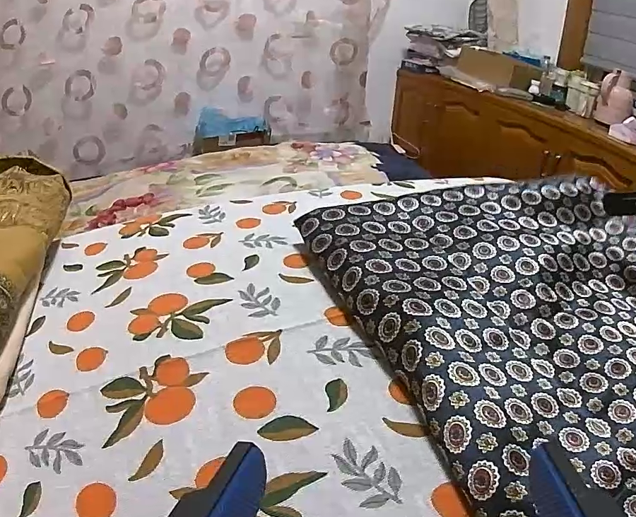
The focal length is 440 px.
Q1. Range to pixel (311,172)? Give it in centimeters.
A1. 131.0cm

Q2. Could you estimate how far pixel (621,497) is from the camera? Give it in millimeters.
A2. 134mm

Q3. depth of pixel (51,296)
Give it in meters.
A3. 0.287m

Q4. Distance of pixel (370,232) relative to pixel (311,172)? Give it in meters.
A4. 1.036m

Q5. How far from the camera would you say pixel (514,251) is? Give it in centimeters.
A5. 28.4cm

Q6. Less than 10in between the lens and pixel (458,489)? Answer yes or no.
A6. Yes

